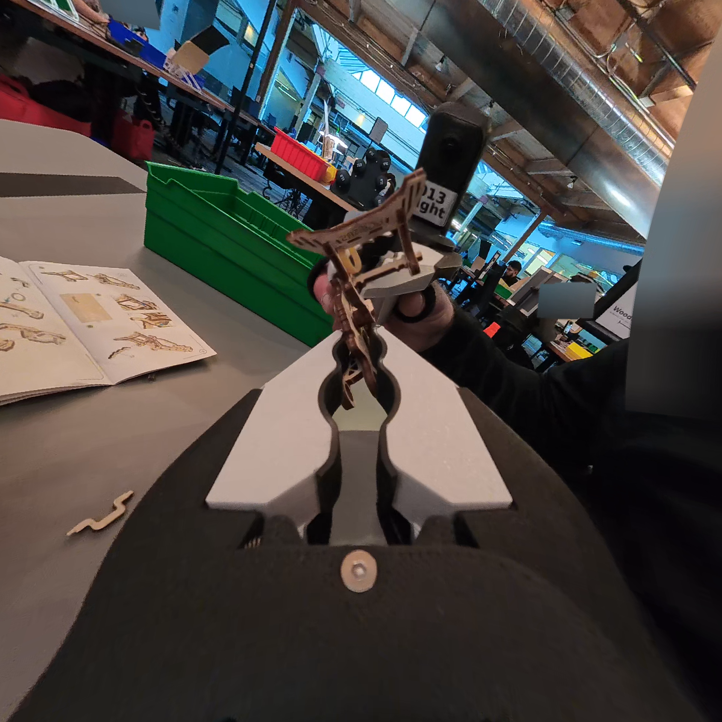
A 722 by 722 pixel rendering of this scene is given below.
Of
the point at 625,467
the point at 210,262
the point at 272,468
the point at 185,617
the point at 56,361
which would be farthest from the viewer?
the point at 210,262

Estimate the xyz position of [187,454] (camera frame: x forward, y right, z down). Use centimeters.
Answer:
(7.3, -4.2, 2.3)

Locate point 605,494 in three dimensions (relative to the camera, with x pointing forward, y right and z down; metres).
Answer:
(0.289, 0.233, 0.127)

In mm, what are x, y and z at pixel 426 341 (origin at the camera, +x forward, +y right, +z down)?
(305, 66, -20)

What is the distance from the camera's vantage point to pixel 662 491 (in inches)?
9.37

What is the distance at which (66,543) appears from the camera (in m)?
0.155

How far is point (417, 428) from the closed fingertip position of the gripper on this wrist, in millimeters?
80

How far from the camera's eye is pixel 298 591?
0.047 metres

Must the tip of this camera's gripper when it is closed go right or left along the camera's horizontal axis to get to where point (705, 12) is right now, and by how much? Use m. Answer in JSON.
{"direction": "right", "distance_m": 2.881}

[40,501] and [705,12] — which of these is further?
[705,12]

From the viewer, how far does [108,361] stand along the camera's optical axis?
24.2 cm

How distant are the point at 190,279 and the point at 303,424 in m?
0.406

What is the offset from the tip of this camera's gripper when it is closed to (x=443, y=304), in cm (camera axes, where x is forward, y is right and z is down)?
(12.3, 7.5, -3.6)

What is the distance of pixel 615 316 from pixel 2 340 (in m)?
0.872

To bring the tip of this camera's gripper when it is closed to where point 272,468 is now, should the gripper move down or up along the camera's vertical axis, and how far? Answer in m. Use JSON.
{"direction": "down", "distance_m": 0.040}

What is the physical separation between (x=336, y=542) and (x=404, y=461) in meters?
0.200

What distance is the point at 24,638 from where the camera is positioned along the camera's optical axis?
127mm

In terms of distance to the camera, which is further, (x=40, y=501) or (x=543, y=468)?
(x=40, y=501)

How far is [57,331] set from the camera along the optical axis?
0.778 ft

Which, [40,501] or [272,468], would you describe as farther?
[40,501]

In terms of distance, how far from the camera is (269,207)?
1.789 ft

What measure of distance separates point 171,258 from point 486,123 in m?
0.395

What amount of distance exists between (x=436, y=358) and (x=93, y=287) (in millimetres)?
354

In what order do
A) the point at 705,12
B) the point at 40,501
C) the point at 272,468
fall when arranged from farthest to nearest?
the point at 705,12
the point at 40,501
the point at 272,468

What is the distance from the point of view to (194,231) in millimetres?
380

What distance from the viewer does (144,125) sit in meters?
2.664

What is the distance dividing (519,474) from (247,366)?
1.023 ft
